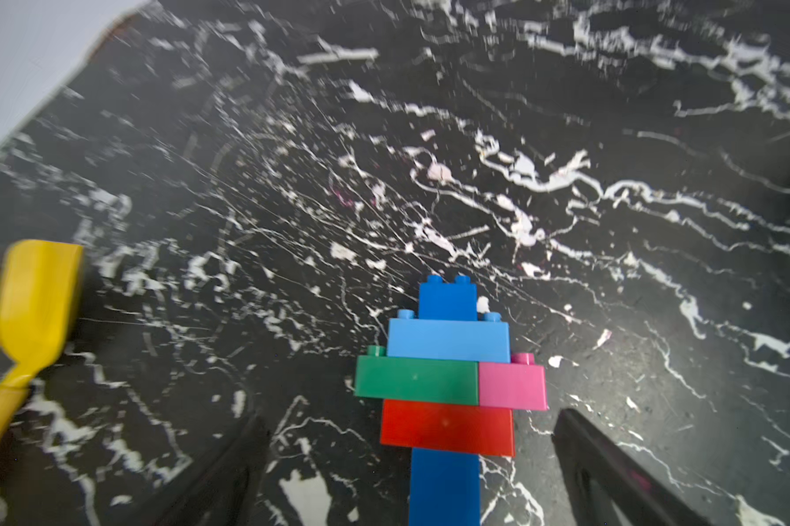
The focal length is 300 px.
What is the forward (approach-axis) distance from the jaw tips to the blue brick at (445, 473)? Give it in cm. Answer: ~1.8 cm
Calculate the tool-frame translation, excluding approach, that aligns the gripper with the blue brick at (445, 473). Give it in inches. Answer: right: 0.6 in, down: 2.2 in
